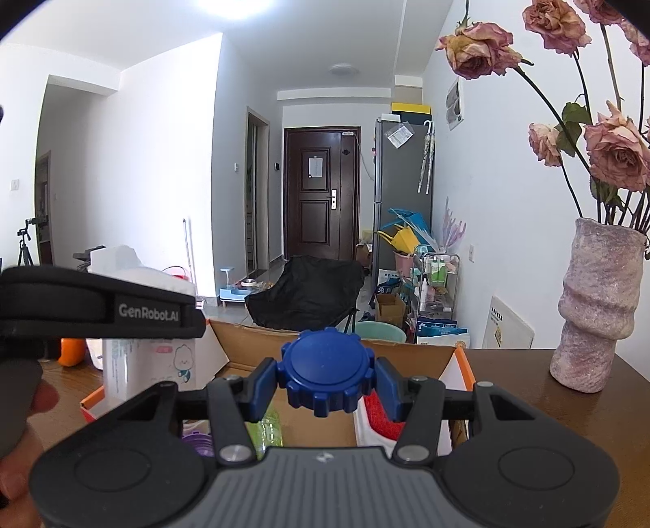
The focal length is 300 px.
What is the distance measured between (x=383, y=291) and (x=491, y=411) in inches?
101.10

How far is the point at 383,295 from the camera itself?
231.0cm

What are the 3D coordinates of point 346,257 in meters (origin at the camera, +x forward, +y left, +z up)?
(4.600, -0.302, 0.554)

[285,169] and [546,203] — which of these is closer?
[546,203]

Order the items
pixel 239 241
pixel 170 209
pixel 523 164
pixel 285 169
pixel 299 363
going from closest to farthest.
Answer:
1. pixel 299 363
2. pixel 523 164
3. pixel 170 209
4. pixel 239 241
5. pixel 285 169

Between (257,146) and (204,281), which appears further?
(257,146)

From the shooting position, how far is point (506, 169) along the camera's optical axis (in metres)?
1.093

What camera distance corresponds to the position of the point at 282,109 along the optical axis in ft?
13.196

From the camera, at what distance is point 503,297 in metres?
1.152

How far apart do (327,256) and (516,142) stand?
12.398 feet

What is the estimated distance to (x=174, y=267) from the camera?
2.654 metres

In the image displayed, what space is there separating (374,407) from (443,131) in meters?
2.536

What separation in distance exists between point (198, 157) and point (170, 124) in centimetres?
50.8

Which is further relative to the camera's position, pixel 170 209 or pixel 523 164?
pixel 170 209

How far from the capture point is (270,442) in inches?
9.10

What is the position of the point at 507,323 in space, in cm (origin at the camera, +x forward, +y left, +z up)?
(107.2, -73.6, -12.2)

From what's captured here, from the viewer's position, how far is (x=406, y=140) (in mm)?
2505

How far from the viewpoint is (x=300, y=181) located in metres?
4.361

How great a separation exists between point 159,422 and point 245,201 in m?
3.525

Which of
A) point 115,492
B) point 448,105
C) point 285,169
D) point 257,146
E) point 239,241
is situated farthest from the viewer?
point 285,169

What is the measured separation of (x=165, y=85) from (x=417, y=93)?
274.3cm

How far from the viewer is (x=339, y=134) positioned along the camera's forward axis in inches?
159.98

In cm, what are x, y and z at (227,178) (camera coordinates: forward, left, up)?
(272.9, 98.6, 113.9)
